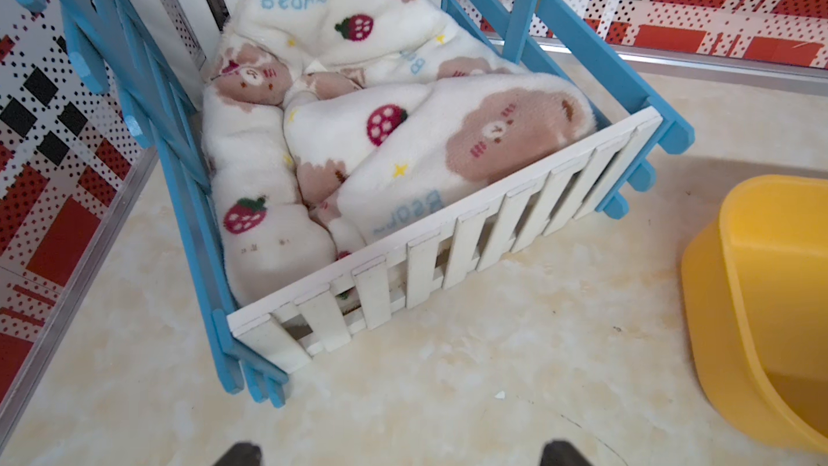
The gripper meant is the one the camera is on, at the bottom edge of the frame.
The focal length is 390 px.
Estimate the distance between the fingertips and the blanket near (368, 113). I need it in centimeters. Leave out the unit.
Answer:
23.2
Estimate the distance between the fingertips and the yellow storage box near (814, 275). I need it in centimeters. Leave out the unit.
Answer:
37.6
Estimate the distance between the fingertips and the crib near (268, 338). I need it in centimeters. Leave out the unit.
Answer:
13.2
